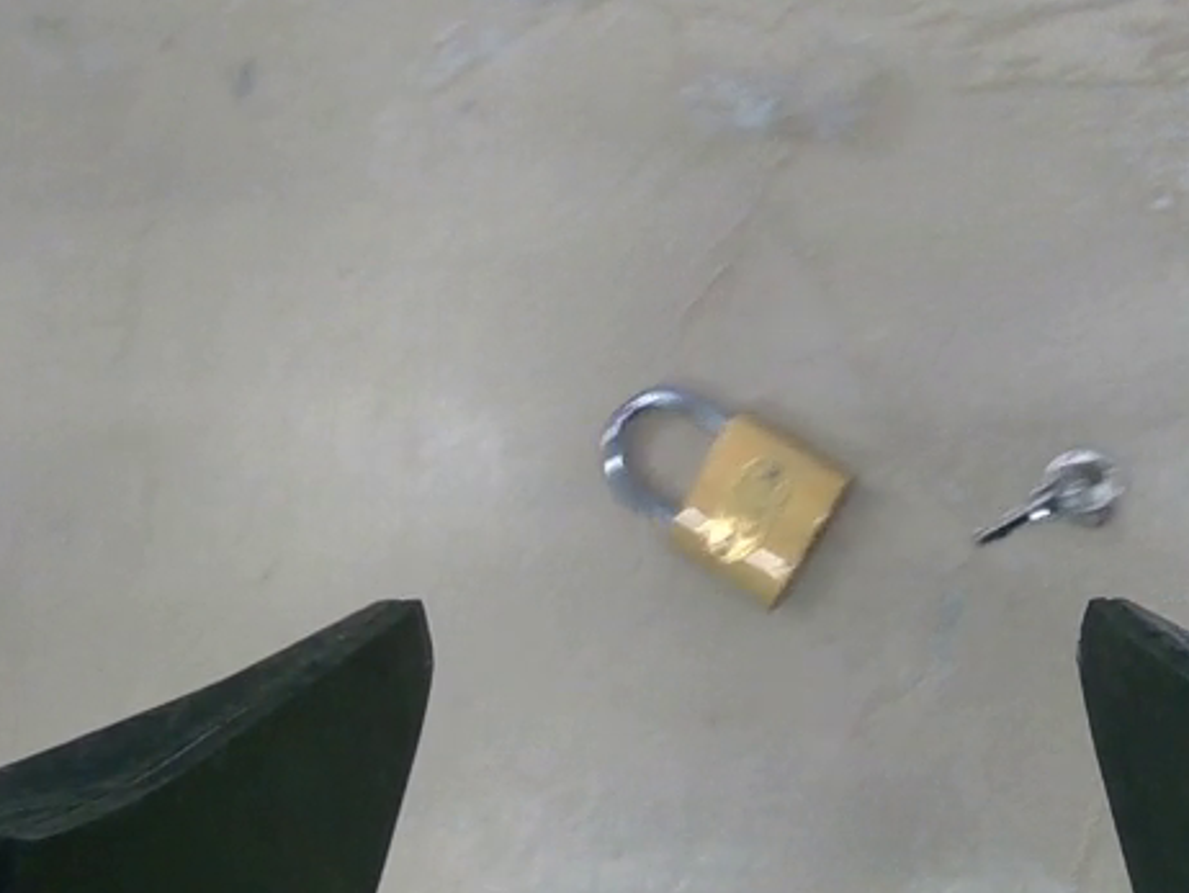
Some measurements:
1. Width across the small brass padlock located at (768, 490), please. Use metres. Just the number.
0.033
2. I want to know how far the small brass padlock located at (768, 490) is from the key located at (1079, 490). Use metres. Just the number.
0.070
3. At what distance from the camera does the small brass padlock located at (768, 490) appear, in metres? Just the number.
0.257
